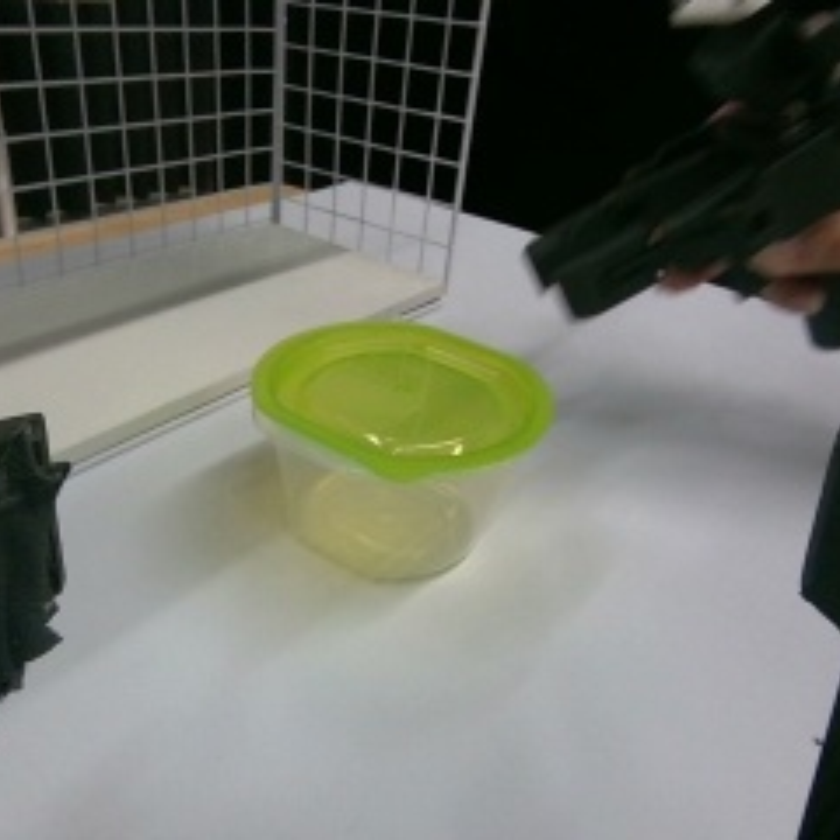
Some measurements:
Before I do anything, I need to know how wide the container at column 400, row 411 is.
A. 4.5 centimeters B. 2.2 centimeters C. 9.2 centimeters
C.
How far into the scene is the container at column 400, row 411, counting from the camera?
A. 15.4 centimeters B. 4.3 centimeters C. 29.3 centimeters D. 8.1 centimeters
C.
